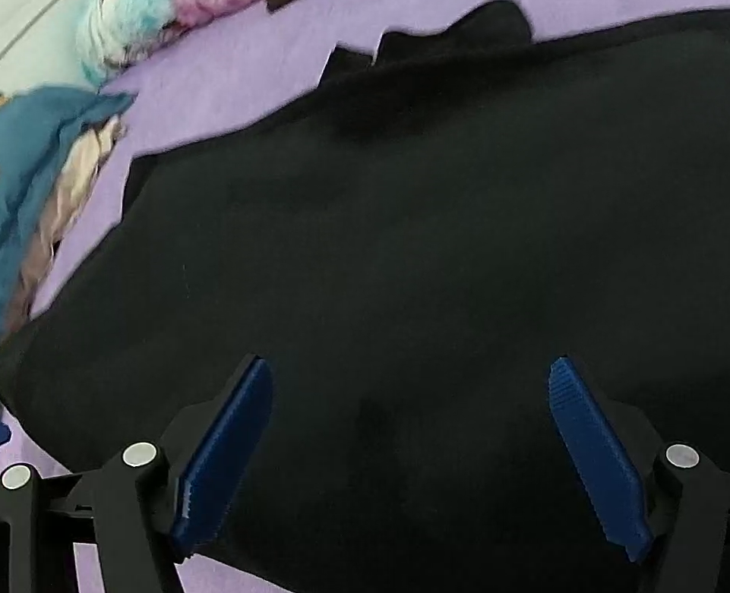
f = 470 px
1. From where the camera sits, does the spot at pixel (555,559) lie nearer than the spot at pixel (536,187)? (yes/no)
yes
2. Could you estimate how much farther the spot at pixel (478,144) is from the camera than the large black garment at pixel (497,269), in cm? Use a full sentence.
From the camera, the spot at pixel (478,144) is more distant than the large black garment at pixel (497,269) by 3.3 cm.
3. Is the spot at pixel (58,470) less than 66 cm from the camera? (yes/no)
yes
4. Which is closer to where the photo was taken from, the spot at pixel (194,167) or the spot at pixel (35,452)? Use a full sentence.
Looking at the spot at pixel (194,167) and the spot at pixel (35,452), the camera sits closer to the spot at pixel (194,167).
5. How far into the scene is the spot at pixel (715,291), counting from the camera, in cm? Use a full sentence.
The camera depth at the spot at pixel (715,291) is 12.2 cm.
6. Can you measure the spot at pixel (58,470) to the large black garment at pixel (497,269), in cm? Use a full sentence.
The distance separating the spot at pixel (58,470) and the large black garment at pixel (497,269) is roughly 40.1 cm.
